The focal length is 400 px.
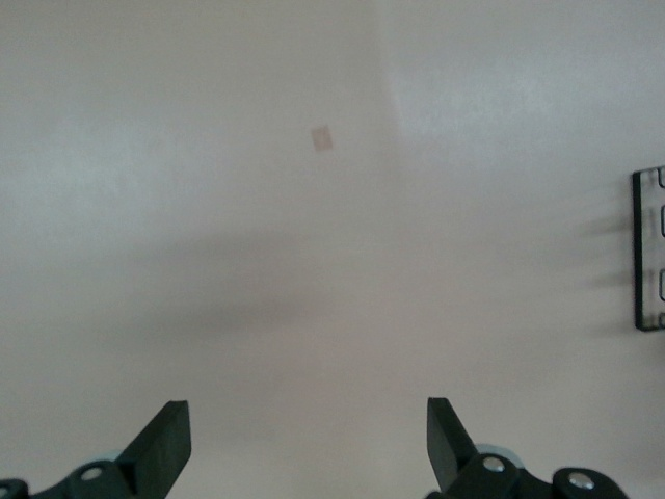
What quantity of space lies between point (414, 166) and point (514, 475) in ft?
1.55

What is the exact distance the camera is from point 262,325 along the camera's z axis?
0.59 meters

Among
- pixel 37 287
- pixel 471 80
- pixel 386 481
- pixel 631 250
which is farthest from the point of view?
pixel 386 481

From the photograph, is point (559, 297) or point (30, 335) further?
point (30, 335)

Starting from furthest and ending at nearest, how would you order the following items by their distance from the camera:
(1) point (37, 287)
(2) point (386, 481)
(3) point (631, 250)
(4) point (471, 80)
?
1. (2) point (386, 481)
2. (1) point (37, 287)
3. (3) point (631, 250)
4. (4) point (471, 80)

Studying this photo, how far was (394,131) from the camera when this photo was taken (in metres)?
0.53

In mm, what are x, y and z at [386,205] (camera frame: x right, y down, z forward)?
(68, -66, 547)

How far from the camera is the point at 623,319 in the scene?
22.39 inches

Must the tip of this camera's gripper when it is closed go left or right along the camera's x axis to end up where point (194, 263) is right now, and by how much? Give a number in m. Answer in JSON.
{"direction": "left", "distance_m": 0.191}

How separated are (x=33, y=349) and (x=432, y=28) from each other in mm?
732

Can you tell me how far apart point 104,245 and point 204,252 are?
5.72 inches

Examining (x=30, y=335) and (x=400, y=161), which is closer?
(x=400, y=161)

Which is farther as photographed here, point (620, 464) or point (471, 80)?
point (620, 464)

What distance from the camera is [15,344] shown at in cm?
61.0

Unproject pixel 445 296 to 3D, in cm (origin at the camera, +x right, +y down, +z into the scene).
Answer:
(15.5, 6.1, 57.1)

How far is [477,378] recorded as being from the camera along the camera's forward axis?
1.953 ft

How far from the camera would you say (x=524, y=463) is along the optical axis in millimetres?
622

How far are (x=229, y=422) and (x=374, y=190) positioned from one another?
0.42m

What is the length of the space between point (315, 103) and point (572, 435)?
0.62 metres

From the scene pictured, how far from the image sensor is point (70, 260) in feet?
1.90

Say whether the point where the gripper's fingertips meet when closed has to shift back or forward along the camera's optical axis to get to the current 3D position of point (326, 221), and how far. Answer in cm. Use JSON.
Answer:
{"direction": "forward", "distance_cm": 39.0}

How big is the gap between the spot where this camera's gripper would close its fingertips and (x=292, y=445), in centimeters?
52.6

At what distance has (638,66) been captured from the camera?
501 millimetres

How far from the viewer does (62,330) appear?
60.2 cm

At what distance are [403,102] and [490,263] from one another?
0.25 m

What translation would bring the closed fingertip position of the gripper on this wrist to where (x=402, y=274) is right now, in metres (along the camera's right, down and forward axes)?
(0.104, -0.033, 0.403)

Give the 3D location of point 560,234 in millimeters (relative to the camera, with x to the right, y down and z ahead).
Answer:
(307, -27, 547)
